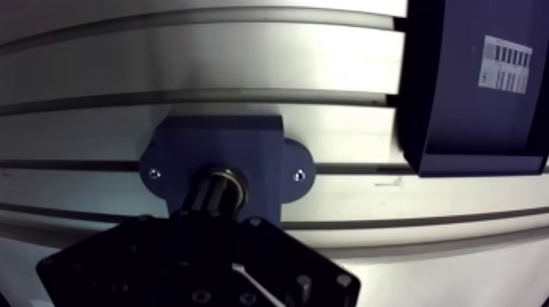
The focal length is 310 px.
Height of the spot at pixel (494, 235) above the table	0.00 m
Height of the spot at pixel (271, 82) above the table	0.00 m
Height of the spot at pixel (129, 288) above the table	0.13 m
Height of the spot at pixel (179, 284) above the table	0.13 m
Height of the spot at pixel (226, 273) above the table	0.12 m
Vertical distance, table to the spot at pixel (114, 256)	0.11 m
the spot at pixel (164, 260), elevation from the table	0.12 m
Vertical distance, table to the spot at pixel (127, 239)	0.10 m
